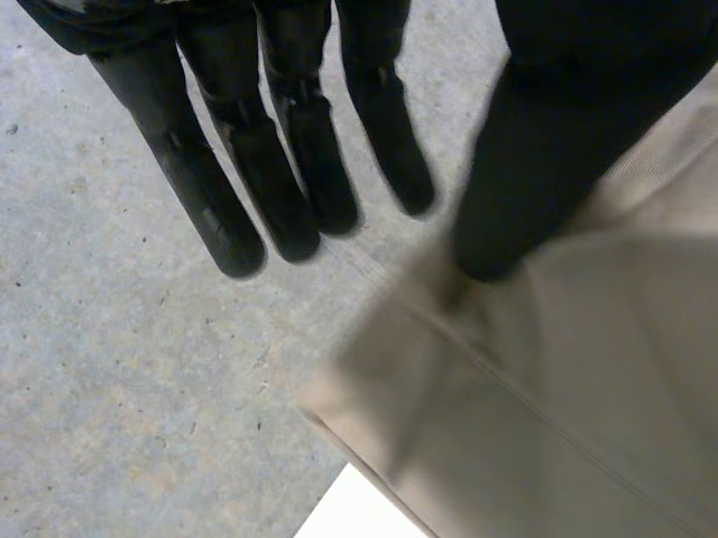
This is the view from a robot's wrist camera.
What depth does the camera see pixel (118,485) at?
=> Approximately 0.425m
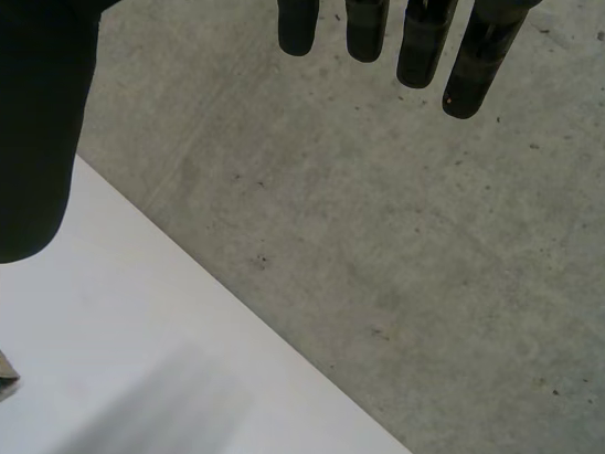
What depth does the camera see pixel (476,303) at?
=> Approximately 0.625m
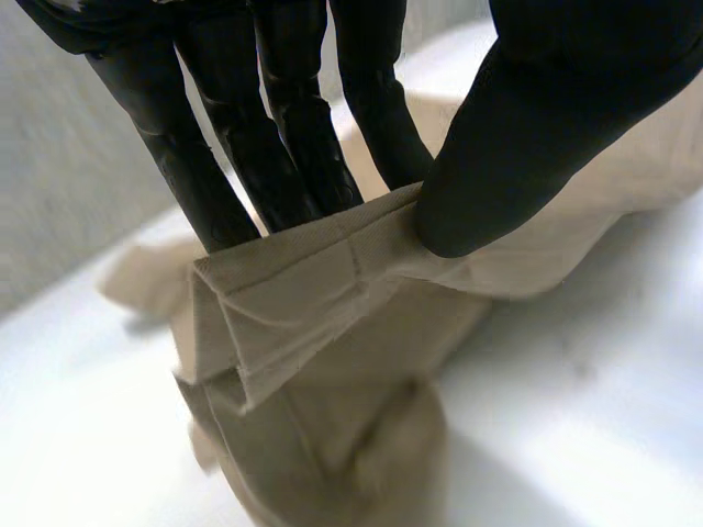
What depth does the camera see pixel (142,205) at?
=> Approximately 0.695m
